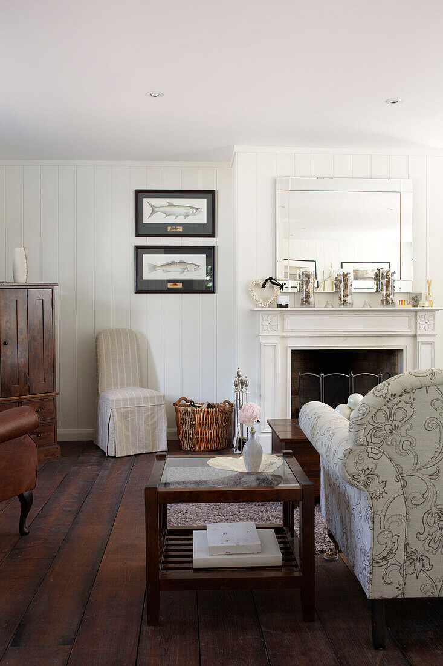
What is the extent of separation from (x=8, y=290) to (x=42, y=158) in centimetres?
142

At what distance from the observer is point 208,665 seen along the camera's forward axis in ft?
5.47

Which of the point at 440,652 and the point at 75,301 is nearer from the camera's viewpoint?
the point at 440,652

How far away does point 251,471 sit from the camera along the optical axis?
208 cm

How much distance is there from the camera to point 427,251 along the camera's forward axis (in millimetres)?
4465

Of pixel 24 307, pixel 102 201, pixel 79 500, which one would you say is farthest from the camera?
pixel 102 201

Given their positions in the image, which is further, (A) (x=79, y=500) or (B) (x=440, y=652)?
(A) (x=79, y=500)

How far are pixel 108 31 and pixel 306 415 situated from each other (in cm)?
204

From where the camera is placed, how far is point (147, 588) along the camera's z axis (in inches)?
73.4

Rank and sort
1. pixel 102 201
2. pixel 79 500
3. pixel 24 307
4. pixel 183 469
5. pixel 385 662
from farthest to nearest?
pixel 102 201 > pixel 24 307 > pixel 79 500 > pixel 183 469 > pixel 385 662

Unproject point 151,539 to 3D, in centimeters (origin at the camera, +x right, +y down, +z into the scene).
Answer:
(-25, 74, 188)

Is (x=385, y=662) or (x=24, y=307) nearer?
(x=385, y=662)

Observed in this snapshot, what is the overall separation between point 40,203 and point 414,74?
10.6ft

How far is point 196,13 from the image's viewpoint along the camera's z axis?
2371 millimetres

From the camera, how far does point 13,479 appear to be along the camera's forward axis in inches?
102

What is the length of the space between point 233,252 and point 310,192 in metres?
0.84

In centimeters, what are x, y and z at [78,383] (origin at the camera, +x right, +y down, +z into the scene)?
(-131, 46, 479)

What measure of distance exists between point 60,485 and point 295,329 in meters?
2.12

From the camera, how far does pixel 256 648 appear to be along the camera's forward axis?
1755 mm

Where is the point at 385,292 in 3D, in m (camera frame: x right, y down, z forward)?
(1.37, -0.34, 4.34)

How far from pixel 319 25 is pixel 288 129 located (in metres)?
1.42

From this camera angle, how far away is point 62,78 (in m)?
3.03

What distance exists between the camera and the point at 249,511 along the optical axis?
2926 mm
